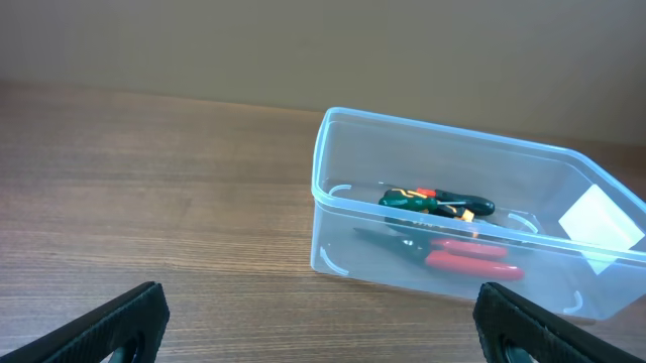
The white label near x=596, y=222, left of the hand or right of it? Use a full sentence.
With respect to the fingers, the white label near x=596, y=222 is located on the right.
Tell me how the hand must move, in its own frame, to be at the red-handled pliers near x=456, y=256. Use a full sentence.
Measured from the fingertips in the gripper's own frame, the red-handled pliers near x=456, y=256 lies 11.1 cm to the right, 10.3 cm down and 14.8 cm forward.
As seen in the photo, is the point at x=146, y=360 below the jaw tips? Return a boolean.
True.
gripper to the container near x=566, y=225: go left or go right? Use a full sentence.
With respect to the fingers, the container near x=566, y=225 is located on the right.
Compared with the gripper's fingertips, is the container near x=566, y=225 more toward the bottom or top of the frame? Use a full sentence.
The container near x=566, y=225 is closer to the top edge than the gripper's fingertips.
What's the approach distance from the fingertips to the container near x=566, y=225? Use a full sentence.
The forward offset of the container near x=566, y=225 from the gripper's fingertips along the approach axis is 25.3 cm.
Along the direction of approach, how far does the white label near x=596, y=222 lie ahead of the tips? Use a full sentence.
Only counting the approach direction, the white label near x=596, y=222 is forward of the fingertip plane by 22.4 cm.
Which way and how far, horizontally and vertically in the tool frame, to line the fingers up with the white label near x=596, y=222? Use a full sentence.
To line the gripper up with the white label near x=596, y=222 in its own frame, it should move 29.1 cm to the right and 11.9 cm down.
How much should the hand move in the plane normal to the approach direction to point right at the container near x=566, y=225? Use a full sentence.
To line the gripper up with the container near x=566, y=225 in its own frame, it should move 28.7 cm to the right and 14.2 cm down.
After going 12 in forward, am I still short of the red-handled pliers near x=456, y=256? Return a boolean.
False
